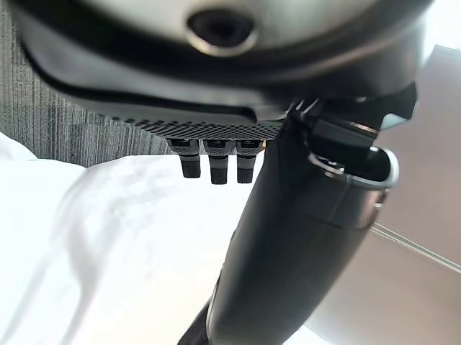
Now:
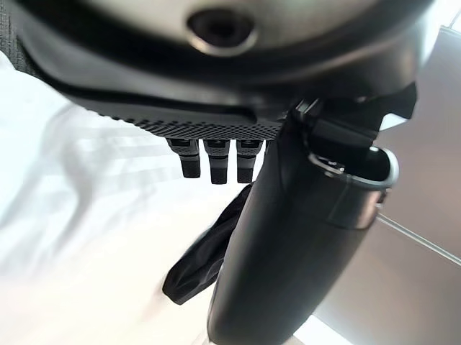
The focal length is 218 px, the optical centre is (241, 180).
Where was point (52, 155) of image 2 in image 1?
[60, 240]
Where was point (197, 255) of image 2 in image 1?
hidden
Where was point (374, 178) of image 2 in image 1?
on the gripper
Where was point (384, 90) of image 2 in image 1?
on the gripper
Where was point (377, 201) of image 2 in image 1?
on the gripper
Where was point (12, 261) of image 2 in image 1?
out of view
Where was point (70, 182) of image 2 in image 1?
[75, 270]
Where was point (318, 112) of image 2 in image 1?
on the gripper
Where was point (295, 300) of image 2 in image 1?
on the gripper
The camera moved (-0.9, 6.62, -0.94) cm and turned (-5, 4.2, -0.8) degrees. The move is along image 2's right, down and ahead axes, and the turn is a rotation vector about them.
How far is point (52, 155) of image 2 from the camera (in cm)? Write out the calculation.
Same point in image 1: (60, 240)
Lens distortion: small
With the camera's turn undone = (60, 240) rotated by (5, -4.2, 0.8) degrees = (35, 221)
Disparity in y = 221 - 155 = 66 px
Pixels from centre = 221 - 180 = 41 px
Depth = (focal length * move down - pixels from centre * move ahead) / disparity = (218 * 6.62 - 41 * (-0.94)) / 66 = (1443.16 - (-38.54)) / 66 = 1481.7 / 66 = 22.4 cm
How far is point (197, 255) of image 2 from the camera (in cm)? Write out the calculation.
Same point in image 1: hidden, so can't triangulate
Depth by eye: about 41.9 cm
